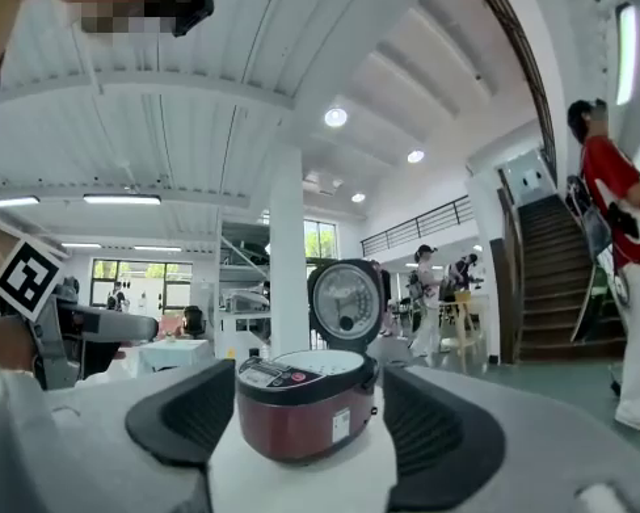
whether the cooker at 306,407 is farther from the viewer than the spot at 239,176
No
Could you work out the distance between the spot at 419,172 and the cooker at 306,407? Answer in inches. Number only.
292.6
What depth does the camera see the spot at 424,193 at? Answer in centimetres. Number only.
605.6
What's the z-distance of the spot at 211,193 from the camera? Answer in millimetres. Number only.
2731
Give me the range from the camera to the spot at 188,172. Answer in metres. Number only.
2.205
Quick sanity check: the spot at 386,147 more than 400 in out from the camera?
No
